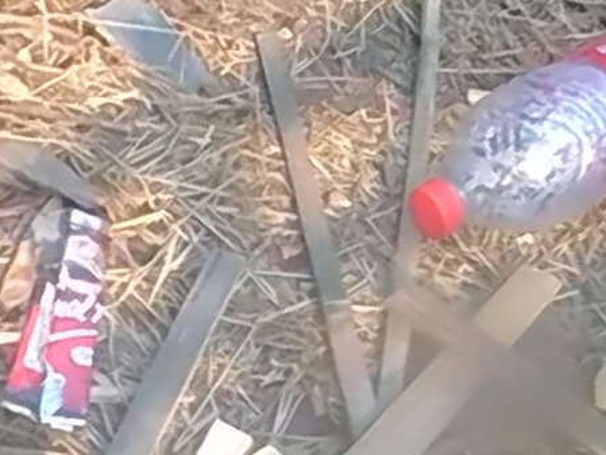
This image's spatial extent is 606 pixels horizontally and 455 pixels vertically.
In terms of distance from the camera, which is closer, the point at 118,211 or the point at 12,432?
the point at 12,432

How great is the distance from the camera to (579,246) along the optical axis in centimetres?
54.5

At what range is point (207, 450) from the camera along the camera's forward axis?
41.0 centimetres

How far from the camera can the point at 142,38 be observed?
58.5cm

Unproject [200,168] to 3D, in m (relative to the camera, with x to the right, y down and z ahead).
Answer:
(-0.057, -0.033, 0.527)

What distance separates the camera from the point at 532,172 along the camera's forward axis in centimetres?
49.2

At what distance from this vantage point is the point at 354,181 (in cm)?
55.1

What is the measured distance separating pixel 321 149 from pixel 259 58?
0.252ft

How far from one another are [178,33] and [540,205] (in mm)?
243

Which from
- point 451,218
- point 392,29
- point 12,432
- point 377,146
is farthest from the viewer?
point 392,29

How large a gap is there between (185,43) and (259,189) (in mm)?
116

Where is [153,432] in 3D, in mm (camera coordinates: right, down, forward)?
(-67, 92, 420)

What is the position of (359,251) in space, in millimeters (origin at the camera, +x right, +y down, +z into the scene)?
(31, 13, 519)

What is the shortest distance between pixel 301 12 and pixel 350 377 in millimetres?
282

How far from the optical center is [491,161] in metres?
0.489

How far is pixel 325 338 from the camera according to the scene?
0.475m

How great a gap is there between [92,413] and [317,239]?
0.155m

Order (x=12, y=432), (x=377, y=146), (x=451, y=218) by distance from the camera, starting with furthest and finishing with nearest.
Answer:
(x=377, y=146) → (x=451, y=218) → (x=12, y=432)

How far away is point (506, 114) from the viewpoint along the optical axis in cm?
50.9

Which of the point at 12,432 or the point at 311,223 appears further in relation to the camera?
the point at 311,223

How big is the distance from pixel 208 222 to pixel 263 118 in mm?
85

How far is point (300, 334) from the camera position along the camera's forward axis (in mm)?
477
